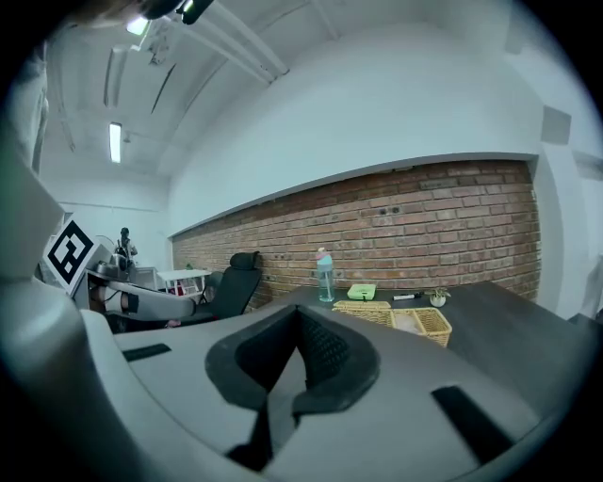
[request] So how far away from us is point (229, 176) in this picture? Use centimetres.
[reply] ~129 cm
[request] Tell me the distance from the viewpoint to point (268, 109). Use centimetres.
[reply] ~103 cm
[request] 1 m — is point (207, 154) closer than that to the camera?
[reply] nope
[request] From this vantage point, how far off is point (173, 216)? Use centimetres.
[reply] ~250 cm
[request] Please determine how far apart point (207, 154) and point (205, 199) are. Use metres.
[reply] ~0.70 m
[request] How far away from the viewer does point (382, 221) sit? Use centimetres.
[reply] ~74 cm
